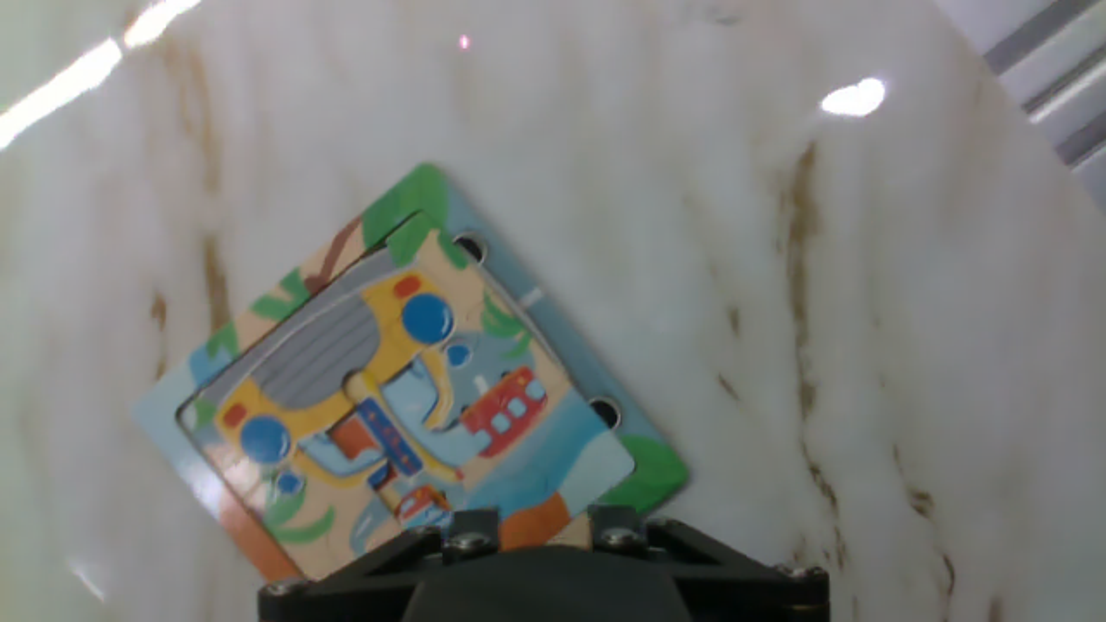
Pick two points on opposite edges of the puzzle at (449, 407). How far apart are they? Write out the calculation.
Real size ≈ 14.4 cm
Opposite edges: (257, 566), (560, 317)
Apparent size = √((560 − 257)² + (566 − 317)²) = 392 px
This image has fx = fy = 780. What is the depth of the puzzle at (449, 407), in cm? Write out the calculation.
Depth = focal length × real size ÷ apparent size = 780 × 14.4 ÷ 392 = 28.7 cm
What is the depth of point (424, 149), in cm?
28.0
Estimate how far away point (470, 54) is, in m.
0.278
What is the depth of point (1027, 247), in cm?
26.8
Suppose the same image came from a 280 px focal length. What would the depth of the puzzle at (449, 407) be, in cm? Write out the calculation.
Depth = focal length × real size ÷ apparent size = 280 × 14.4 ÷ 392 = 10.3 cm
